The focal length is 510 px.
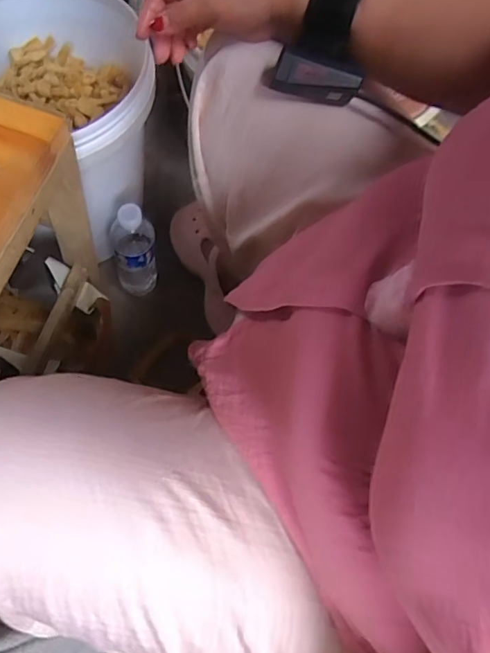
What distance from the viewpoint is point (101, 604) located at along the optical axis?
30.1 centimetres

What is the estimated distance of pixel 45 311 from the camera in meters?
0.744

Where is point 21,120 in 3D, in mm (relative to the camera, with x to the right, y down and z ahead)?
(-184, -171, 371)

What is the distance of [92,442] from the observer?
31.1 centimetres

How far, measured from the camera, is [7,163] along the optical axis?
35.6 cm

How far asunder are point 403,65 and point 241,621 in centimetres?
39.8

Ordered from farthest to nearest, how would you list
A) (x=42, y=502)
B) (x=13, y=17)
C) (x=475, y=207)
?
(x=13, y=17), (x=42, y=502), (x=475, y=207)

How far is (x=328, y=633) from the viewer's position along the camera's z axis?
1.150 feet

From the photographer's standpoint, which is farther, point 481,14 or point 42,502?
point 481,14

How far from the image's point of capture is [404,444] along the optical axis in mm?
222

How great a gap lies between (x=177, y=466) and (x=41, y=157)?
25.0 cm

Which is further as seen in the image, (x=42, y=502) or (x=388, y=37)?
(x=388, y=37)

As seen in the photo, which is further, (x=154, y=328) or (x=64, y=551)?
(x=154, y=328)

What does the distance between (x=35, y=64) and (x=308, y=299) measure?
64.0 centimetres

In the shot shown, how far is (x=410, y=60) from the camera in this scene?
40.0cm

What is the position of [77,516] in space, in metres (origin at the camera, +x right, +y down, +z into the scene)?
(-0.097, 0.104, 0.292)

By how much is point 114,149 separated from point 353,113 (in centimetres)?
28.5

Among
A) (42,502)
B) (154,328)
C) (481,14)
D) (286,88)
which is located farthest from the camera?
(154,328)

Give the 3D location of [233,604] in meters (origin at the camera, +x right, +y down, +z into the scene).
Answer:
(-0.013, 0.154, 0.325)

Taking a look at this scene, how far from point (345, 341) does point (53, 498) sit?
183 millimetres

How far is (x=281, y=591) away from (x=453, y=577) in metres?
0.156

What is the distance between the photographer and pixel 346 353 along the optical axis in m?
0.291

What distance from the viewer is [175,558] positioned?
1.016 ft
